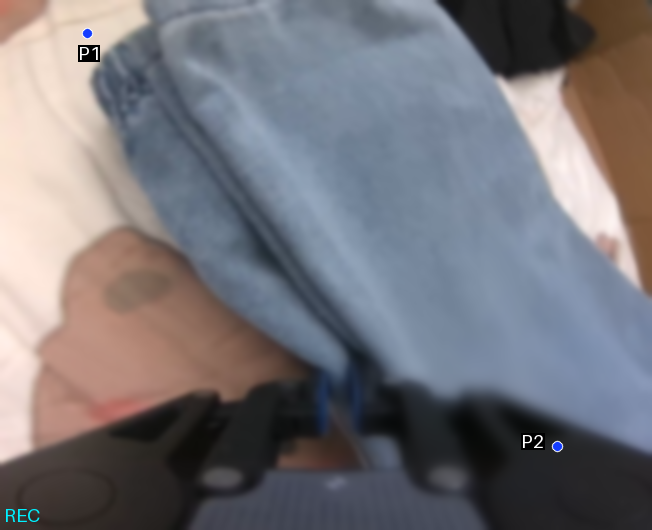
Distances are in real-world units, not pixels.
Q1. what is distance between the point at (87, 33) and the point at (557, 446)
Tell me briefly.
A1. ~0.278 meters

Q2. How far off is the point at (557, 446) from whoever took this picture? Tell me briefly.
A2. I'd estimate 0.060 meters.

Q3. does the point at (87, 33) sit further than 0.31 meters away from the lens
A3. No.

